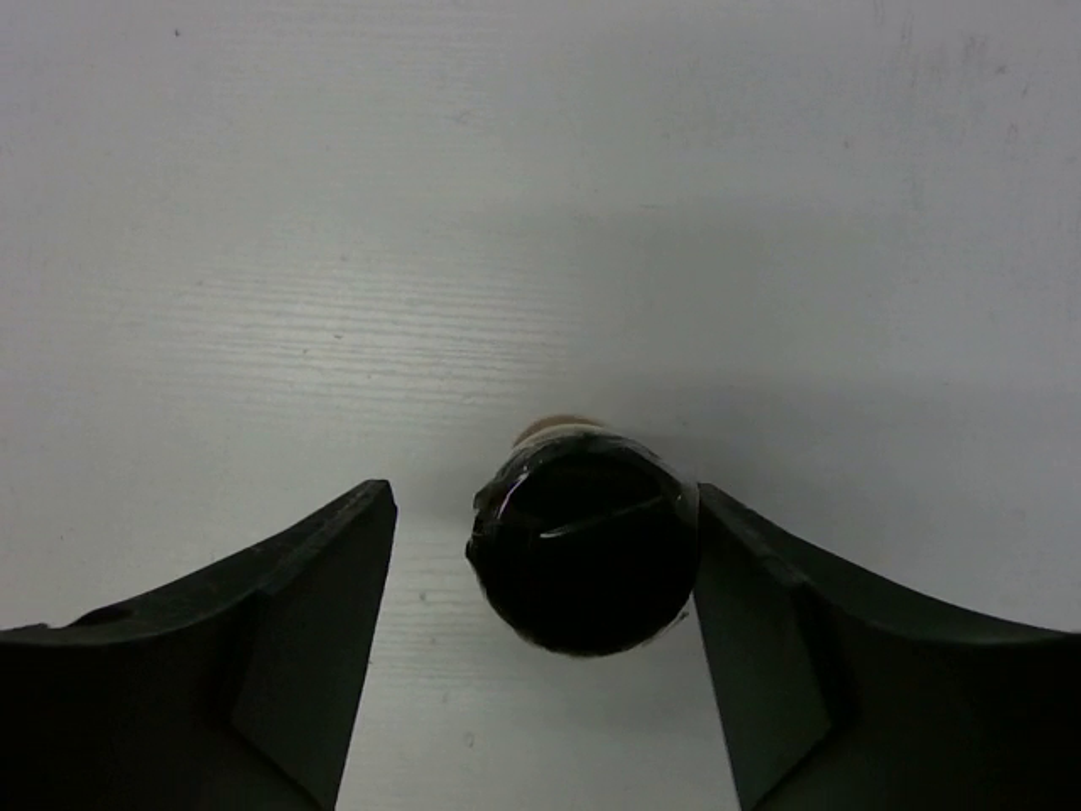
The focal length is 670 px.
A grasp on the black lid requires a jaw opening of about 4 centimeters.
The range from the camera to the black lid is 12 centimeters.
